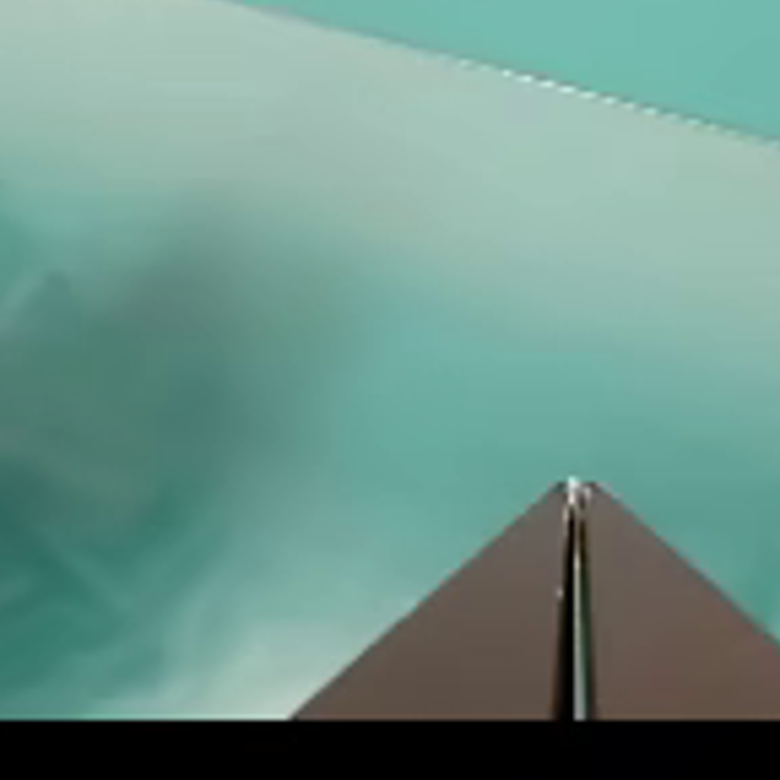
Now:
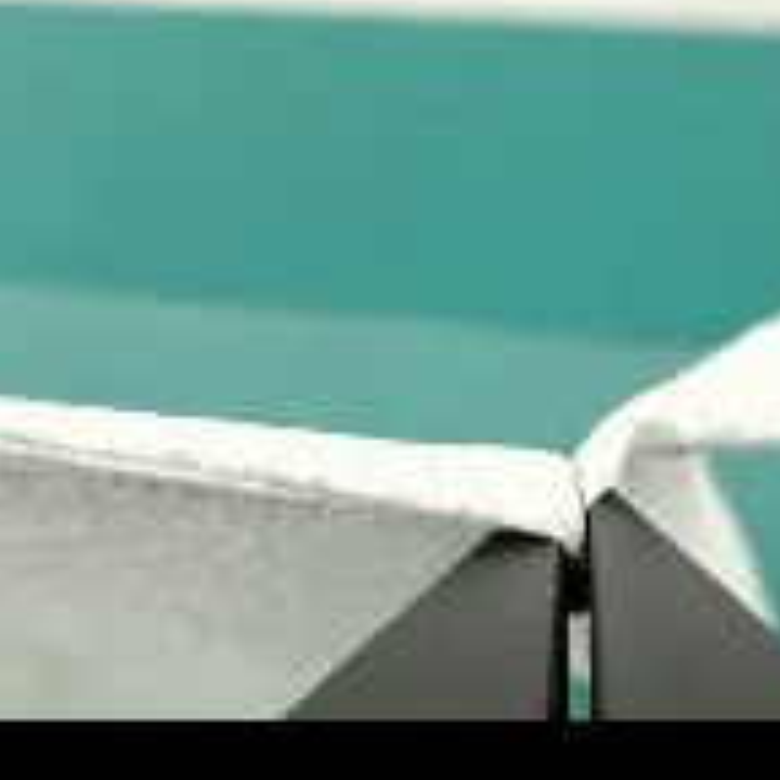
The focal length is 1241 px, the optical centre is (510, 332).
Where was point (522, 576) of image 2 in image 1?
on the gripper
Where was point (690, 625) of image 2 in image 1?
on the gripper
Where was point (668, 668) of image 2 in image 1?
on the gripper
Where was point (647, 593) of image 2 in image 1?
on the gripper
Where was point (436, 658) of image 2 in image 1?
on the gripper
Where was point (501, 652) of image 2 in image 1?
on the gripper
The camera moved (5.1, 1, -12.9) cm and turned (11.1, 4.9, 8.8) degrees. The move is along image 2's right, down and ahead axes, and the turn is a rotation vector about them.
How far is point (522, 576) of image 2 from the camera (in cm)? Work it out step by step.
Same point in image 1: it moves with the camera, so can't triangulate
Estimated depth ~ 13.5 cm
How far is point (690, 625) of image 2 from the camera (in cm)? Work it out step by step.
Same point in image 1: it moves with the camera, so can't triangulate
Estimated depth ~ 12.4 cm
